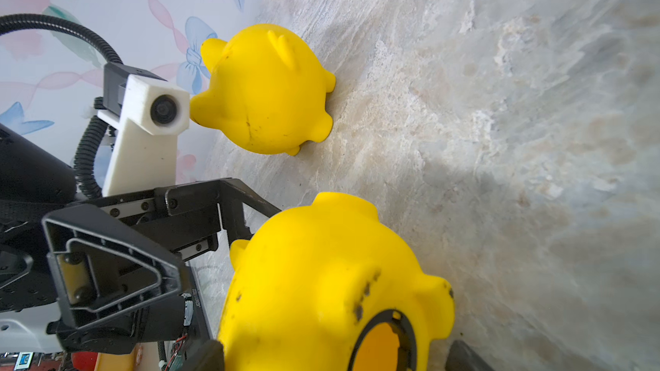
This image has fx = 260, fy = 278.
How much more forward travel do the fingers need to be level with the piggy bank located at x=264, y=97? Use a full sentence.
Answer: The approach-axis offset between the TCP and the piggy bank located at x=264, y=97 is 16.7 centimetres.
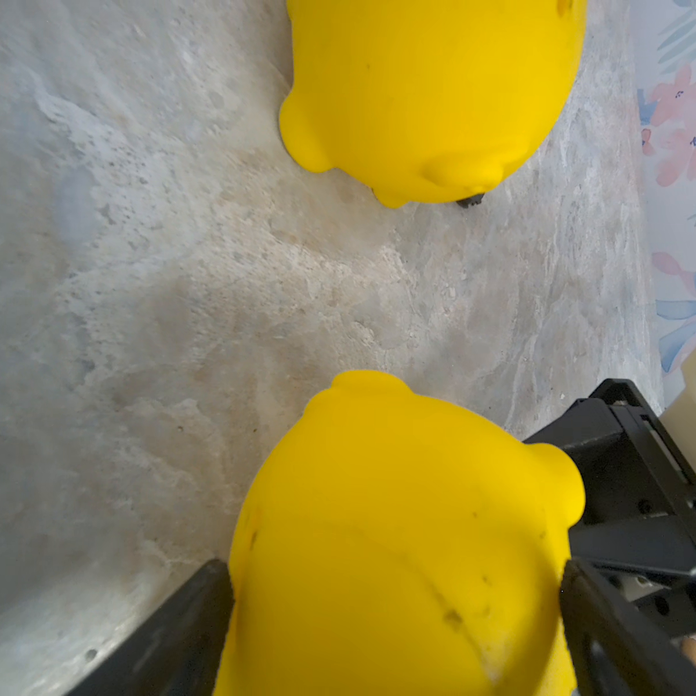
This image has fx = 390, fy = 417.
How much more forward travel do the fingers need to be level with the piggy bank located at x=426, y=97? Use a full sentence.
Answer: The approach-axis offset between the TCP and the piggy bank located at x=426, y=97 is 7.0 centimetres.
